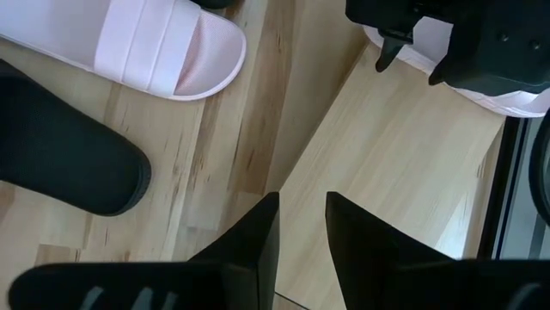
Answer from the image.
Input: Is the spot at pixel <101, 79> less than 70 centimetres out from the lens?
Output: yes
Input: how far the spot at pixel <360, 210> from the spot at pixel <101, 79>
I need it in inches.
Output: 12.2 inches
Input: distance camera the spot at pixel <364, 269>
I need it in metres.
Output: 0.070 metres
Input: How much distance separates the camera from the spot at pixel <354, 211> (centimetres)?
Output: 8.7 centimetres
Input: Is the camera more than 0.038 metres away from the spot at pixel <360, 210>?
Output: yes
